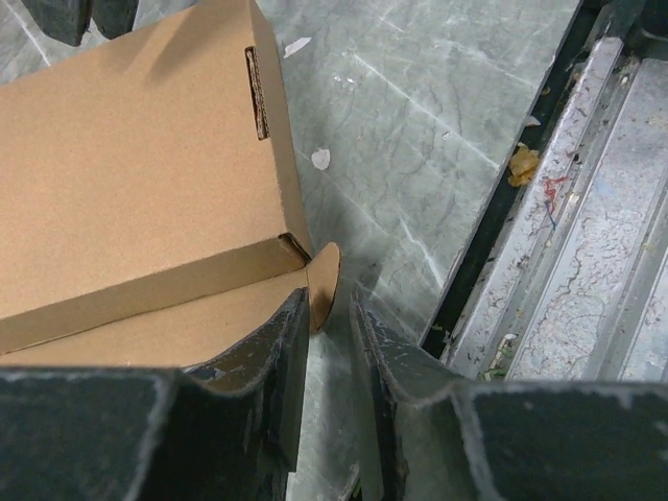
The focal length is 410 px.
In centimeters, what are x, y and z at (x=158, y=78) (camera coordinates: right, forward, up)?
(-7.7, 17.9, 7.7)

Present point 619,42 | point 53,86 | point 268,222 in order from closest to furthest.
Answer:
point 268,222 → point 619,42 → point 53,86

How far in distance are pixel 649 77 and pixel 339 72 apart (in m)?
0.127

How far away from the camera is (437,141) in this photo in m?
0.171

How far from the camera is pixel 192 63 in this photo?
0.178 meters

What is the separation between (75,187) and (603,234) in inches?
8.04

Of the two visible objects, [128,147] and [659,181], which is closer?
[659,181]

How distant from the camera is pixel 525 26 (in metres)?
0.179

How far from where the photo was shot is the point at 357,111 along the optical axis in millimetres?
186

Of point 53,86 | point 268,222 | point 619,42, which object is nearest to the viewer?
point 268,222

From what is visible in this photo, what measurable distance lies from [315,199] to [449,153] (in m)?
0.059

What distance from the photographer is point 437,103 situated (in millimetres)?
177

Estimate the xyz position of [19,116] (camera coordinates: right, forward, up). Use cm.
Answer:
(-15.1, 19.5, 6.6)

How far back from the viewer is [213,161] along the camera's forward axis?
155mm

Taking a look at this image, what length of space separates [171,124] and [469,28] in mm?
140

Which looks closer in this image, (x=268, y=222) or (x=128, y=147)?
(x=268, y=222)

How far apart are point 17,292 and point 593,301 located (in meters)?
0.210

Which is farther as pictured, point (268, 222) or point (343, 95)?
point (343, 95)

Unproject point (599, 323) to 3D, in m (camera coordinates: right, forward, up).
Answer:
(0.088, 0.133, -0.023)

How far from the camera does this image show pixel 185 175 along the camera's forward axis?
15.5 cm

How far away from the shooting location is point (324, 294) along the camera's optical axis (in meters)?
0.153

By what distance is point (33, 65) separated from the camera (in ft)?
0.857

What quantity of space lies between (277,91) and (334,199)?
5.8cm
